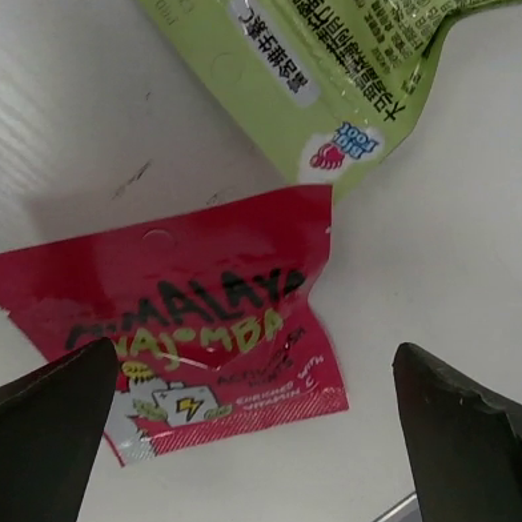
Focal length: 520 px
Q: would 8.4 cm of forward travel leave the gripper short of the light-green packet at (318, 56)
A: no
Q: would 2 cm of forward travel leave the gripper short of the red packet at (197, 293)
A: no
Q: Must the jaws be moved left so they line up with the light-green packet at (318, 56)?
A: no
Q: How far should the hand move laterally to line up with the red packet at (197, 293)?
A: left: 1.5 cm
